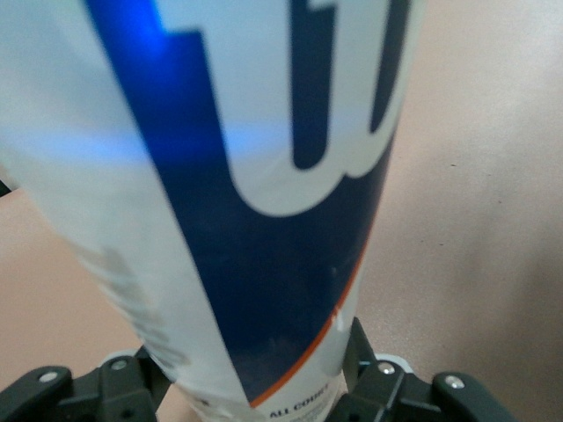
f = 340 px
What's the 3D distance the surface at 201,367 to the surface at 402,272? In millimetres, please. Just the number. 166
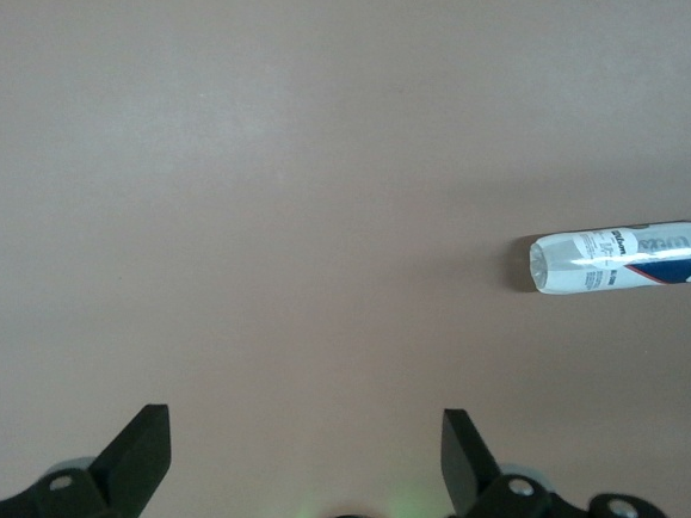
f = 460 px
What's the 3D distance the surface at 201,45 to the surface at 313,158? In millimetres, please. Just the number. 191
